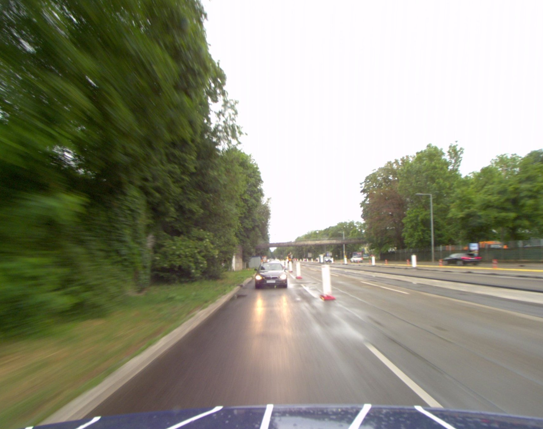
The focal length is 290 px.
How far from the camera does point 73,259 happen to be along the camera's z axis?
302 inches

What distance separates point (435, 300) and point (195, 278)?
447 inches

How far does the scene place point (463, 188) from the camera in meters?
39.5

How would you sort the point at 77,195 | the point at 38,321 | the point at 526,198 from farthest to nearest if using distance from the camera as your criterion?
the point at 526,198, the point at 77,195, the point at 38,321

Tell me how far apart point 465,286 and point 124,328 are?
12.2 meters

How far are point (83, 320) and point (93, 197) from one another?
5.02m

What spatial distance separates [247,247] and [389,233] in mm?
35207

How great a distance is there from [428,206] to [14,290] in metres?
56.9

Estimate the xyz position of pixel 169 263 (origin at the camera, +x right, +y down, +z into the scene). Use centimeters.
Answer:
(-527, 256, 1458)

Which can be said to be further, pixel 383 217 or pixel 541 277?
pixel 383 217

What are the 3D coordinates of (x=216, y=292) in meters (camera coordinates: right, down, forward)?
(-2.60, 3.66, 13.03)

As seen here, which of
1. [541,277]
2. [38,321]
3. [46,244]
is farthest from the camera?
[541,277]

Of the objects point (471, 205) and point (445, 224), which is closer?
point (471, 205)

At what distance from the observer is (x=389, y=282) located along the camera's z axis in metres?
13.9

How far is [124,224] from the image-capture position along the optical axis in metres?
10.9

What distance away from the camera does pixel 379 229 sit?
65.1 meters

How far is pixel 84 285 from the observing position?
7019 millimetres

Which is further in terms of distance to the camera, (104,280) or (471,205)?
(471,205)

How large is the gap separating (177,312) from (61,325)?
2790 millimetres

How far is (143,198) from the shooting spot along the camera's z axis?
12683mm

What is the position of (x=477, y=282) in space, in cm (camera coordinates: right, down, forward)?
(894, 297, 1228)

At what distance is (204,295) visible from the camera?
1127 cm

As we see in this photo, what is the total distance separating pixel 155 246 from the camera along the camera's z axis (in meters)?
15.4
